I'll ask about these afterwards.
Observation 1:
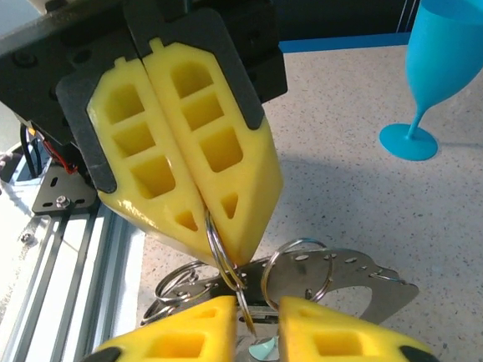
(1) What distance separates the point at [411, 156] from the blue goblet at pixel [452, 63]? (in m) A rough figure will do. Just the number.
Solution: 0.13
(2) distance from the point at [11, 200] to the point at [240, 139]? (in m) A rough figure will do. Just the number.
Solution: 0.40
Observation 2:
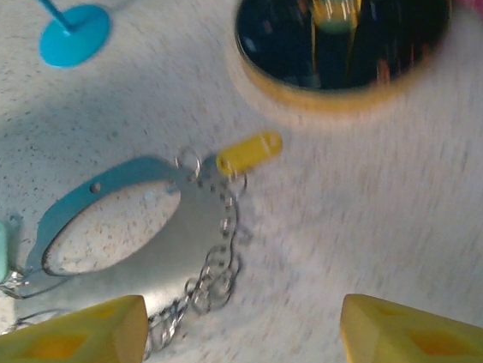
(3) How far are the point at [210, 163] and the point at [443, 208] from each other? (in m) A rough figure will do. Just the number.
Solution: 0.16
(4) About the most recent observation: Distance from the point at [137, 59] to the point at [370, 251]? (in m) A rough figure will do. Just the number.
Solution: 0.24
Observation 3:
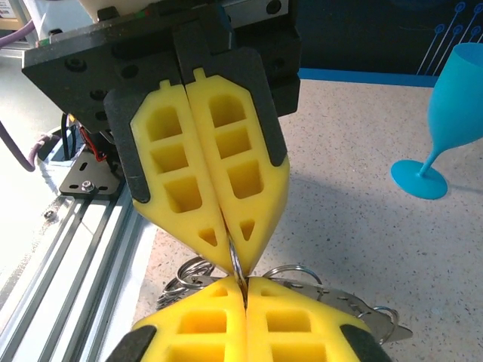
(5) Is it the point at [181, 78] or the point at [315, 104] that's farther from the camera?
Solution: point at [315, 104]
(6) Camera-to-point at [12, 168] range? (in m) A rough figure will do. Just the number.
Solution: 0.38
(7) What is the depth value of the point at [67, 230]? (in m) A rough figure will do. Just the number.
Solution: 0.32
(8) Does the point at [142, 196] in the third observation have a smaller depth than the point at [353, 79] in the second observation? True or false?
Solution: true
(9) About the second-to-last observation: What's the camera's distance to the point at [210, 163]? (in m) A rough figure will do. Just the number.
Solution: 0.25
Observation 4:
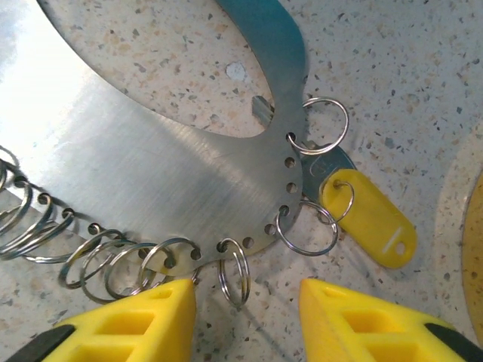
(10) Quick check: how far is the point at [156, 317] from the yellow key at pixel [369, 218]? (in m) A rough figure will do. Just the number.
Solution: 0.09
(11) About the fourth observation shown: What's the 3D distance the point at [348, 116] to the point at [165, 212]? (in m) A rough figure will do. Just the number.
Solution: 0.08
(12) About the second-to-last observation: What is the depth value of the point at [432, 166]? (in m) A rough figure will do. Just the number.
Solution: 0.43
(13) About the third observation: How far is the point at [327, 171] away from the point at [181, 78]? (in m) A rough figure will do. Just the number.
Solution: 0.34
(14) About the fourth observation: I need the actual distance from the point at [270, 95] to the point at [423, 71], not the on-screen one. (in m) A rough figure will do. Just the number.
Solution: 0.07
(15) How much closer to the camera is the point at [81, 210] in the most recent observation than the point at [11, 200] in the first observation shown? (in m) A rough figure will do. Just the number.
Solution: 0.28
